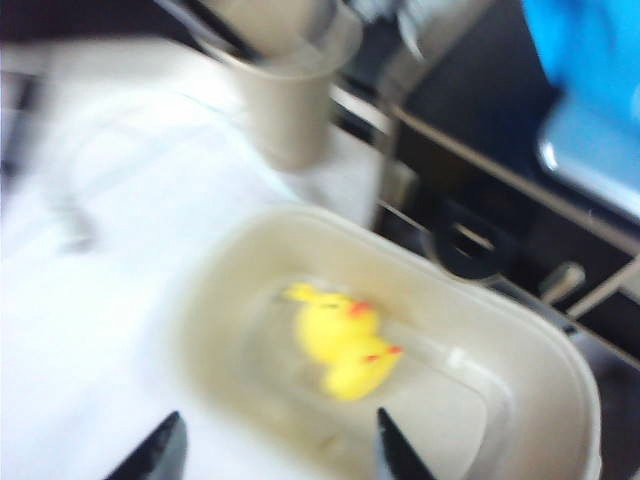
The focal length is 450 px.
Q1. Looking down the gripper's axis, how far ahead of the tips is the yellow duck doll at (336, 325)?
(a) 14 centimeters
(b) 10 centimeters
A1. (b) 10 centimeters

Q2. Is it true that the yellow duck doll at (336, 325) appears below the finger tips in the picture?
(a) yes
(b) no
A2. (b) no

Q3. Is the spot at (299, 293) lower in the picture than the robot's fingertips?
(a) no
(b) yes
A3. (a) no

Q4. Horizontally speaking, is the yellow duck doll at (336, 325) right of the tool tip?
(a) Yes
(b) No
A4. (a) Yes

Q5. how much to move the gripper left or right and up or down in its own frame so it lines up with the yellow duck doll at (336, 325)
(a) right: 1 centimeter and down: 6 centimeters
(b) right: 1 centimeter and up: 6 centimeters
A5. (a) right: 1 centimeter and down: 6 centimeters

